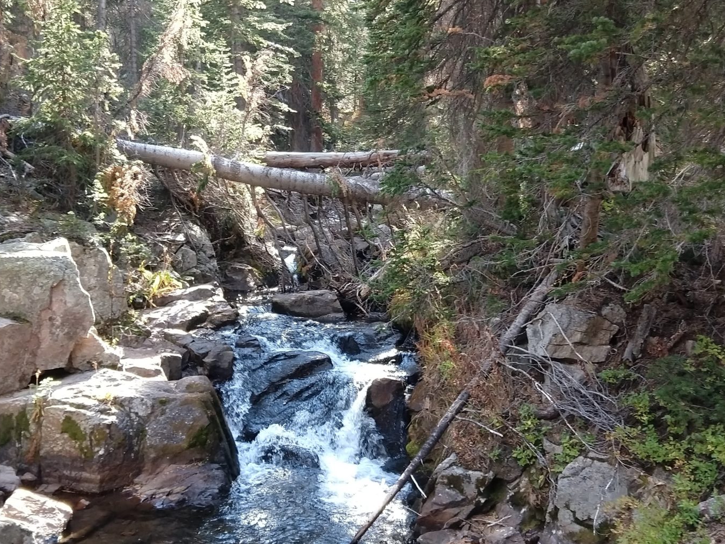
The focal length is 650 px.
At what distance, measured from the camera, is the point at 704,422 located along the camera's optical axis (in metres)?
7.07

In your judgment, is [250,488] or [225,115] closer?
[250,488]

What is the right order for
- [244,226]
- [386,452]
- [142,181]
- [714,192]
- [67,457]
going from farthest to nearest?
1. [244,226]
2. [142,181]
3. [386,452]
4. [67,457]
5. [714,192]

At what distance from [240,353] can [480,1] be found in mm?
7969

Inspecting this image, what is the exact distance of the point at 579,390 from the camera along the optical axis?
27.7 ft

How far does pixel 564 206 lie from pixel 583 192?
285cm

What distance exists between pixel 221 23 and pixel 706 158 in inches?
799

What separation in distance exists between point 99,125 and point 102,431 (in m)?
7.07

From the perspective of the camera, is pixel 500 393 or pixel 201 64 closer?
pixel 500 393

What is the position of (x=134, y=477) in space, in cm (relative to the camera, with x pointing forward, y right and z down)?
(942, -336, 303)

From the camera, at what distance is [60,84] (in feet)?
40.5

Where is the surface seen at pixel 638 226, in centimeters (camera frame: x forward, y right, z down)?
(696, 287, -47)

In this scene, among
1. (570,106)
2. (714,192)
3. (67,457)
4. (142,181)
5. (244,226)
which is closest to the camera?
(714,192)

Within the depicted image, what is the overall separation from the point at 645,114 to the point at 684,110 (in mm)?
755

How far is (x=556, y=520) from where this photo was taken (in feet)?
25.1

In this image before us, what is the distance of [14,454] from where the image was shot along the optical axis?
29.4 ft

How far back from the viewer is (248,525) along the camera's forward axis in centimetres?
875

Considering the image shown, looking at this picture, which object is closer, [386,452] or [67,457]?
[67,457]

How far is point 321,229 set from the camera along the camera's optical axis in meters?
15.2

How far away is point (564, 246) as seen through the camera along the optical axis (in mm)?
9522

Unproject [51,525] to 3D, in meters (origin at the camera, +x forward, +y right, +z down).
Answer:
(8.02, -3.95, 3.20)

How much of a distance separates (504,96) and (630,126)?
2276 mm

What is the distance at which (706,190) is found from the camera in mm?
6026
